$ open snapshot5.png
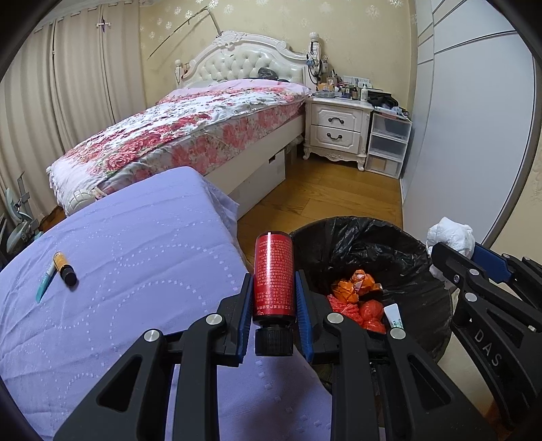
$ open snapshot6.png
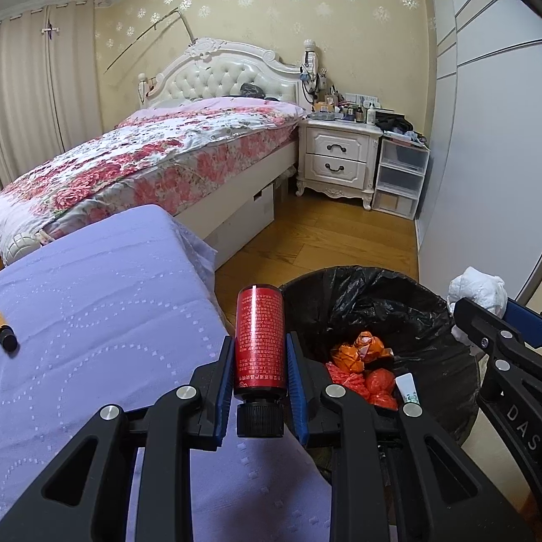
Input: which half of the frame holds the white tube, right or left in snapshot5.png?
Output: right
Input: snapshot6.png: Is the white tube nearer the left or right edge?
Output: right
